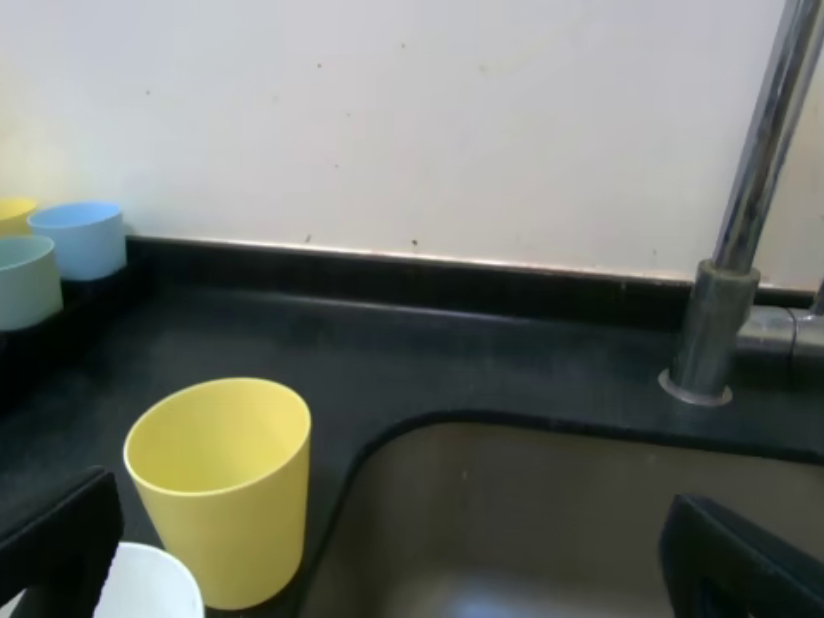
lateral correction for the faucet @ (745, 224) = right
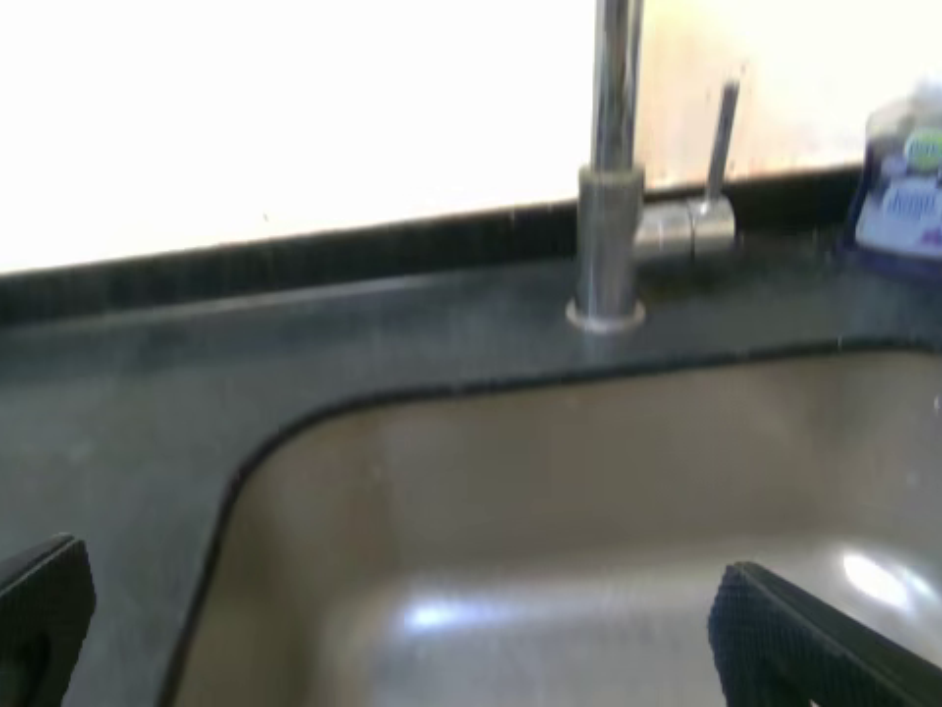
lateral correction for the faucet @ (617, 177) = right
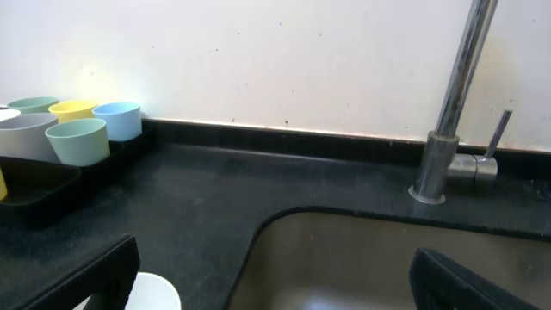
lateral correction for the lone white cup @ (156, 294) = left
